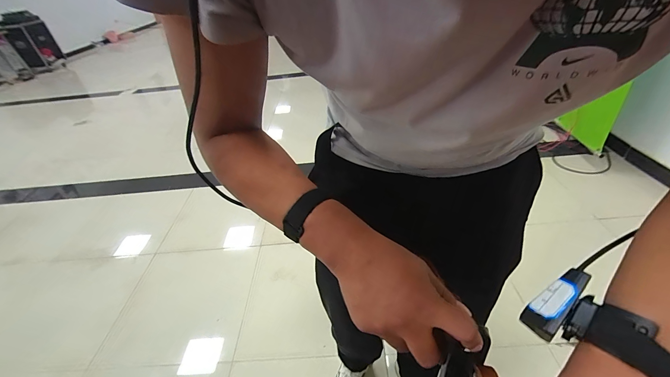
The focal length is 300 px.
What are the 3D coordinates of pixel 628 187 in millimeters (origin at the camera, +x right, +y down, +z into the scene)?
(1740, -8, 1760)

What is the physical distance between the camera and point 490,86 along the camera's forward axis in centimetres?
25.0

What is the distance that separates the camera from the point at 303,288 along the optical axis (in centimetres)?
134.6

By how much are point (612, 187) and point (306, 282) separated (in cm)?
193.8

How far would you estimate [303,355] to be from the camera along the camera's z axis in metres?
1.154

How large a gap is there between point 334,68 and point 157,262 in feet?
5.557

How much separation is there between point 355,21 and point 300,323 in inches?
48.83

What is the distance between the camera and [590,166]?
1.910m

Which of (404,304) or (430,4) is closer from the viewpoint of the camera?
(430,4)

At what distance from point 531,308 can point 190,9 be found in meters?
0.397

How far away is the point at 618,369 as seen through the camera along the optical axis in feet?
0.695

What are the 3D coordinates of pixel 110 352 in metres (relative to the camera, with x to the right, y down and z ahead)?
(-0.950, 0.696, 1.254)

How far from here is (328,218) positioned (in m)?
0.318

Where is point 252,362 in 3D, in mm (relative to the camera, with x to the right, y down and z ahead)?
(-315, 661, 1127)

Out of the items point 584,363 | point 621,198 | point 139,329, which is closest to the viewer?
point 584,363

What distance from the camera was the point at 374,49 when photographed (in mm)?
231

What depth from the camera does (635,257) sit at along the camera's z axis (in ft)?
0.836

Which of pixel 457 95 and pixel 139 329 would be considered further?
pixel 139 329

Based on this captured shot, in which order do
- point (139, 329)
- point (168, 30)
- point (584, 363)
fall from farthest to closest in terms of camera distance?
point (139, 329), point (168, 30), point (584, 363)

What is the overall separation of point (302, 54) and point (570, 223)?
2240 mm

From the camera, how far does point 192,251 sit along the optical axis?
172.3 centimetres

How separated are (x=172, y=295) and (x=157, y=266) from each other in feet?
0.587
